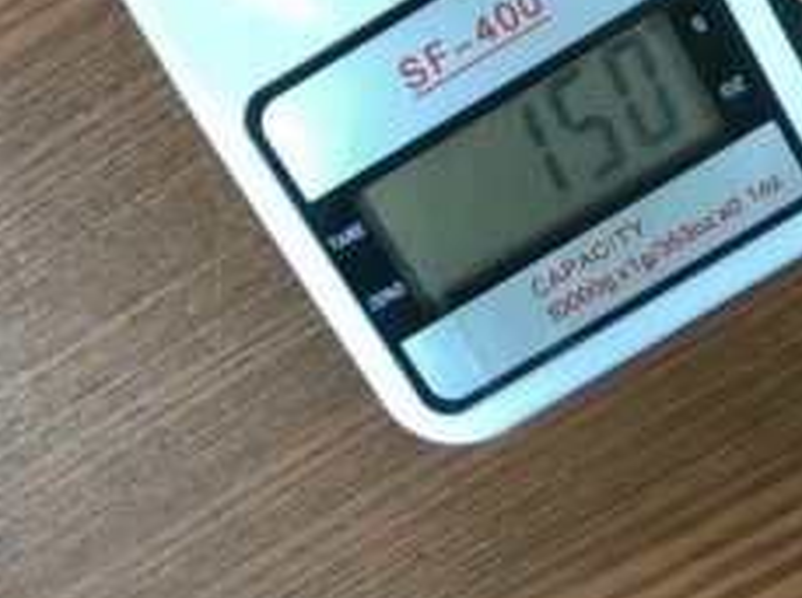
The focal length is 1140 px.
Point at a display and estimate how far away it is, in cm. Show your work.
Pixel: (516, 180)
Edge pixels: (393, 255), (691, 71)
Size in pixels = √((691 - 393)² + (255 - 71)²) = 350 px
Physical size ≈ 5.1 cm
Depth = focal length · physical size / size in pixels = 1140 · 5.1 / 350 = 16.6 cm
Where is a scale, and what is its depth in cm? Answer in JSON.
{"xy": [572, 78], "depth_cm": 16.3}
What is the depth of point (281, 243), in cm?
16.5
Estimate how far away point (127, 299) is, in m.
0.19
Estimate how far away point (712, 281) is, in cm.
17.0
